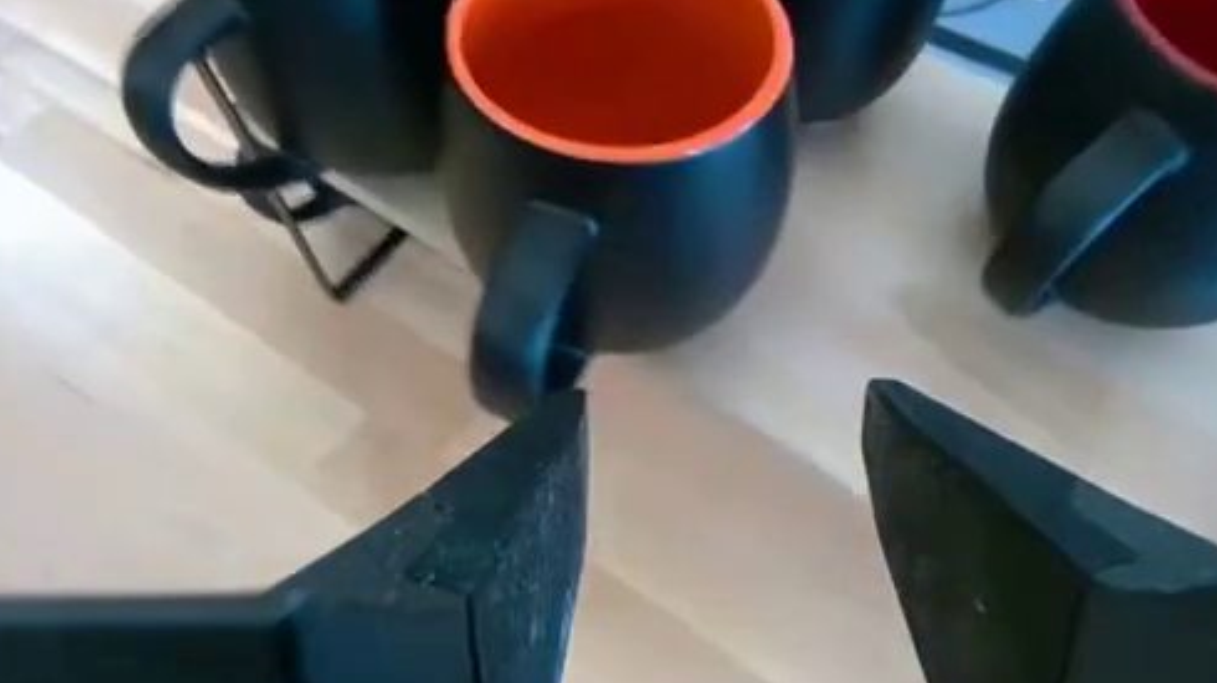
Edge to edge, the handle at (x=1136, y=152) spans 0.7 inches.
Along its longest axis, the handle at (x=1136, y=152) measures 2.4 inches.
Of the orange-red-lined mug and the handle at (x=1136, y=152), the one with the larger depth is the orange-red-lined mug.
